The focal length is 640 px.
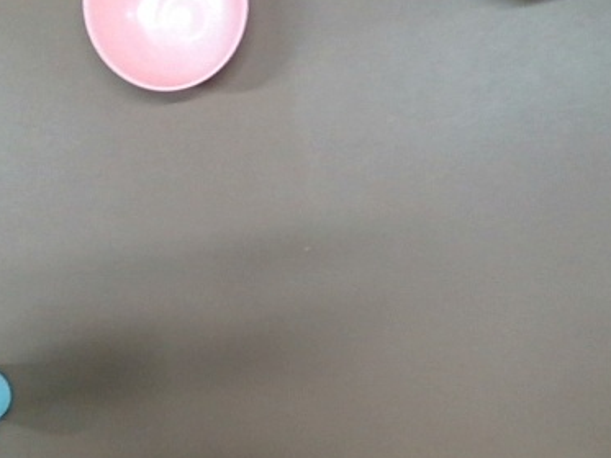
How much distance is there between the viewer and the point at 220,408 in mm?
607

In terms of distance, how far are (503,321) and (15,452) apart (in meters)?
0.508

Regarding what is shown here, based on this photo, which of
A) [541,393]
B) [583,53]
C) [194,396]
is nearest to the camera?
[583,53]

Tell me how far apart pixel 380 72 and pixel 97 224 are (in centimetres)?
29.4

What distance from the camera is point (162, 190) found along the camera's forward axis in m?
0.584

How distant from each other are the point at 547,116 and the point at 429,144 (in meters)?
0.099

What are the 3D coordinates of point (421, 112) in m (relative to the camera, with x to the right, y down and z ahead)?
(0.099, -0.099, 0.549)

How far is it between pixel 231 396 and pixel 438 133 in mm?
311

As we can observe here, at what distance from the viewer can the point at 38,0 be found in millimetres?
573

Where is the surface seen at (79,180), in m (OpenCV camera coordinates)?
(-0.211, -0.044, 0.592)

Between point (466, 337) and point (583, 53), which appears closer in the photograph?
point (583, 53)

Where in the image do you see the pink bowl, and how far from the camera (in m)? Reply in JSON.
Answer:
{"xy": [167, 0], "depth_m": 0.556}

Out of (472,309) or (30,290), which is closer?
(472,309)

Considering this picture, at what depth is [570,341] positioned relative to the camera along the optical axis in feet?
1.841

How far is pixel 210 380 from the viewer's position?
604mm

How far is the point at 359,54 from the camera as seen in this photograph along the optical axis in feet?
1.802

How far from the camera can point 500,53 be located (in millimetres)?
536

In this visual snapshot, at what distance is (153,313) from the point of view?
60.2 centimetres
